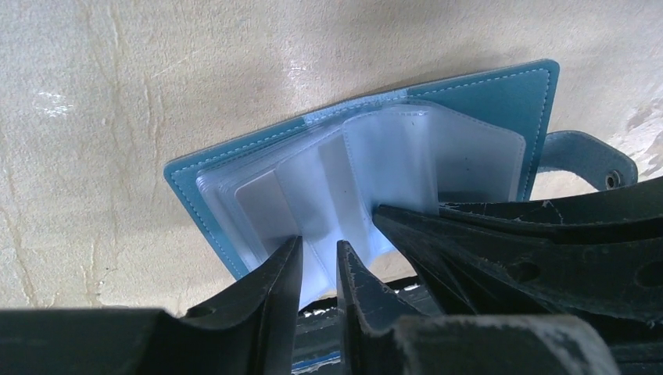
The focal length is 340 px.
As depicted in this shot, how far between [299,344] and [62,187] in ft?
0.573

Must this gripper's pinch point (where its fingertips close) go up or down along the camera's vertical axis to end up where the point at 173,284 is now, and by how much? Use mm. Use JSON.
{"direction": "down", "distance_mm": 23}

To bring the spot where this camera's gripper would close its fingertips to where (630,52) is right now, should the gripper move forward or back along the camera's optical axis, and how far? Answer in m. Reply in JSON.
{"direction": "forward", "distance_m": 0.019}

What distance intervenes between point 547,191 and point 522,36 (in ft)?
0.397

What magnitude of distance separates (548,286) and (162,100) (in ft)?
0.439

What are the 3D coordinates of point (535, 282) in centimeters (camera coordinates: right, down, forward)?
(5.8, 2.7, 9.6)

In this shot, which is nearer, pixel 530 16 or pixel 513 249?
pixel 513 249

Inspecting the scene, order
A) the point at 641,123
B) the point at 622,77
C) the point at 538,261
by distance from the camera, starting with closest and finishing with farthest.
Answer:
the point at 538,261
the point at 622,77
the point at 641,123

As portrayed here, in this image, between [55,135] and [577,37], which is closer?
[55,135]

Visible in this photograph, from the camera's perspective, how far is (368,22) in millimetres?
119

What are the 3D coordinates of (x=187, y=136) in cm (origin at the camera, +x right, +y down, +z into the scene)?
(-5.6, -2.0, 12.4)

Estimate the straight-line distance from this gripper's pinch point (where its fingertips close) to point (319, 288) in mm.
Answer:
43

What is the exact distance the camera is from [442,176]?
0.479 ft

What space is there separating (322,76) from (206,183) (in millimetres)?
60

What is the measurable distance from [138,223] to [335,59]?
105 mm

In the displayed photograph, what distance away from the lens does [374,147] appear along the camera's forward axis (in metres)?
0.142

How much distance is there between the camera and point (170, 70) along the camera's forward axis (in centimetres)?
10.9

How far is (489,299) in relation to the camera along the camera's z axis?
0.116 metres

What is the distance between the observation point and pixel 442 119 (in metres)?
0.134

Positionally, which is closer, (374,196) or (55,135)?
(55,135)

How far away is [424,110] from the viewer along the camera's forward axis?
13.0 cm

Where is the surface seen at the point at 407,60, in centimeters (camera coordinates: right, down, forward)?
(2.8, -5.2, 13.3)

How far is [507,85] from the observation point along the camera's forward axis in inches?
5.44

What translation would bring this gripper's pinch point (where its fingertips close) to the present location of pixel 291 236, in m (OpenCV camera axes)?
(-0.012, -0.004, 0.002)

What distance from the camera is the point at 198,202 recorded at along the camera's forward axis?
13.6cm

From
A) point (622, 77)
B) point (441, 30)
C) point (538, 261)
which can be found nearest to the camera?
point (538, 261)

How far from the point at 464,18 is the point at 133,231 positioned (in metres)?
0.161
